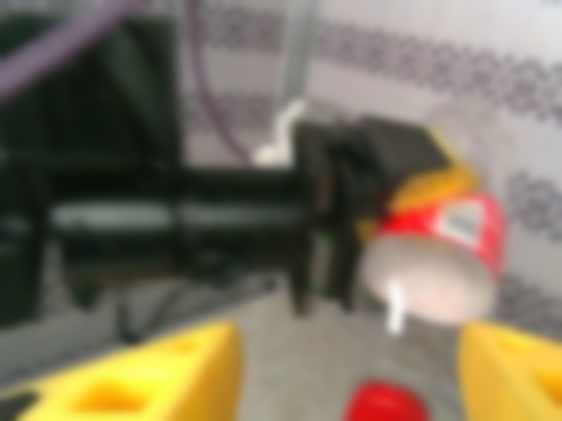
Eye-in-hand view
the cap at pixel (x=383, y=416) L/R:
right
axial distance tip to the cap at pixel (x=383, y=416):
3 cm
